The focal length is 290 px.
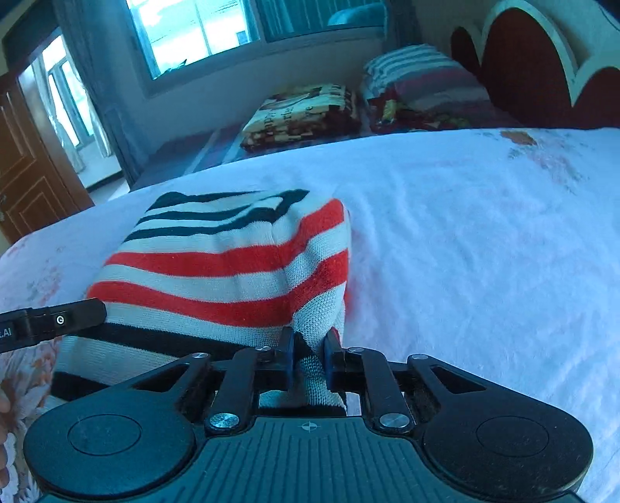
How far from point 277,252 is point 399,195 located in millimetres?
174

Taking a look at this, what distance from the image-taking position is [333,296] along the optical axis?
141mm

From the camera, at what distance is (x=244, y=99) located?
1.531 m

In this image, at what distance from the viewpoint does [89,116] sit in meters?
2.708

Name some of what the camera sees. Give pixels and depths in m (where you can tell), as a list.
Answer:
- brown door [23,162]
- garment [233,262]: 0.170 m

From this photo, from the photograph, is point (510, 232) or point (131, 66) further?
point (131, 66)

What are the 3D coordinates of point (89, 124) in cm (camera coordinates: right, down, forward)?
(-304.4, -199.2, 278.4)

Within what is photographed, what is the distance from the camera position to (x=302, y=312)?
13.5cm

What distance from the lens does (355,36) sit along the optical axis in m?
1.289

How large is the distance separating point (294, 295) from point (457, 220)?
0.597 ft

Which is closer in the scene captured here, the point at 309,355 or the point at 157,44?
the point at 309,355

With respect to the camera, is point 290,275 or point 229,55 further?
point 229,55

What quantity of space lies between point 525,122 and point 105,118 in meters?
2.349

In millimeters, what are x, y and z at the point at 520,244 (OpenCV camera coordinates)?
(185, -21, 202)

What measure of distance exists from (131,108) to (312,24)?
4.355 ft

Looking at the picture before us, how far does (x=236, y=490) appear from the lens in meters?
0.036

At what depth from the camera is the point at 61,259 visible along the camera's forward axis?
1.238 ft

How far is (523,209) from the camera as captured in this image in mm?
230
